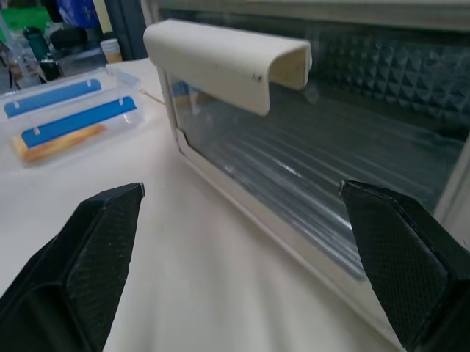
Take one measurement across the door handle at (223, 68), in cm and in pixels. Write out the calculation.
True size ~ 4.1 cm
Opposite edges: (219, 98), (230, 28)
Apparent size = sqrt((230 - 219)**2 + (98 - 28)**2) = 71 px
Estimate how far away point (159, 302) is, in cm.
20.6
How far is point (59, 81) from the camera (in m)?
0.473
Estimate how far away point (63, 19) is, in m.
1.017
